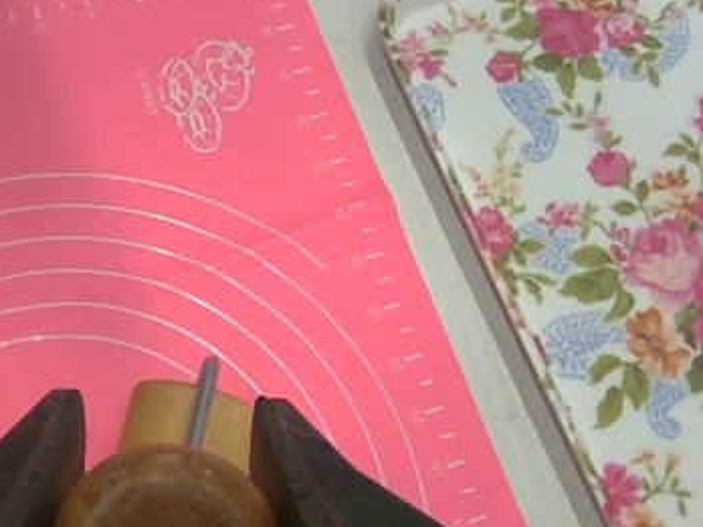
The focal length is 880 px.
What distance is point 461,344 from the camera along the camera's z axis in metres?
0.32

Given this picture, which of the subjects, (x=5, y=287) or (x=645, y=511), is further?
(x=645, y=511)

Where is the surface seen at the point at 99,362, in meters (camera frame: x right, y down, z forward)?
(-0.086, 0.034, 0.290)

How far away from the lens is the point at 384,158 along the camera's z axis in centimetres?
33.6

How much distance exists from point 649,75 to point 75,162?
0.22m

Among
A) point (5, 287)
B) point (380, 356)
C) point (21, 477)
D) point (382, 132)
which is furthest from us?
point (382, 132)

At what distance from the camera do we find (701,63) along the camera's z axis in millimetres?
371

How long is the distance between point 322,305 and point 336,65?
0.312ft

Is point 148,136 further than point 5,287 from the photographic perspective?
Yes

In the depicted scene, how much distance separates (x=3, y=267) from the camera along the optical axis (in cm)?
29.2

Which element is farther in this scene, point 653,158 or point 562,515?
point 653,158

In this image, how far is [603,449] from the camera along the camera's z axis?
318 millimetres

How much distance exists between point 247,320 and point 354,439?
5.5 centimetres

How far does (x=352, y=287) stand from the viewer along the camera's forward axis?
31.8 cm

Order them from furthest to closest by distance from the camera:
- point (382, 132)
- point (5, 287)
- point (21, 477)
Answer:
point (382, 132)
point (5, 287)
point (21, 477)

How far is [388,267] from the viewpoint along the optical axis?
0.32 m

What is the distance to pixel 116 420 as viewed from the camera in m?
0.28

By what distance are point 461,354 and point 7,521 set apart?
0.25 metres

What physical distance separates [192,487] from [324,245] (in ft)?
0.75

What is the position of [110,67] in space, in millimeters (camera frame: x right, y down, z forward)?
(-91, -74, 323)

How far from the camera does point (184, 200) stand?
1.031 ft

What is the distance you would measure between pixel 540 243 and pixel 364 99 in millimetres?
83

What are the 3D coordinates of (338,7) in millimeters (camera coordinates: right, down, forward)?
(-7, -99, 351)
